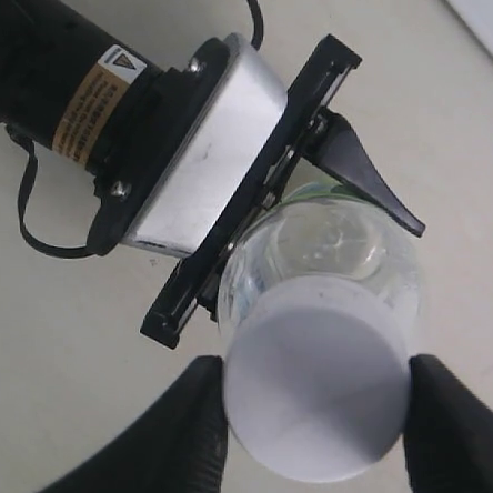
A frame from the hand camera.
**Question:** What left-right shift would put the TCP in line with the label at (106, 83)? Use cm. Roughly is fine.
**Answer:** Left by 9 cm.

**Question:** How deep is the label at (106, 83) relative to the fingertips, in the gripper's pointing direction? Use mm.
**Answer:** 142 mm.

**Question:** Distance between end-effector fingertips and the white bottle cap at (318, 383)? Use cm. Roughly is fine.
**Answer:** 2 cm.

